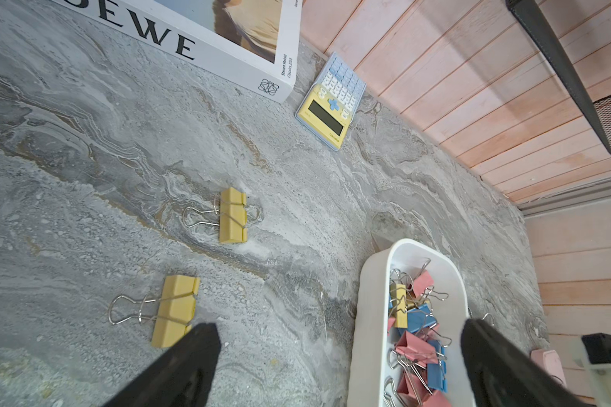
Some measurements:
Measured horizontally, which side edge of the photo is a longer distance from the unloaded yellow binder clip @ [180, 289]: right or left?
Answer: Right
Would the unloaded yellow binder clip survive a crop that discards everything to the right of the gripper?
Answer: Yes
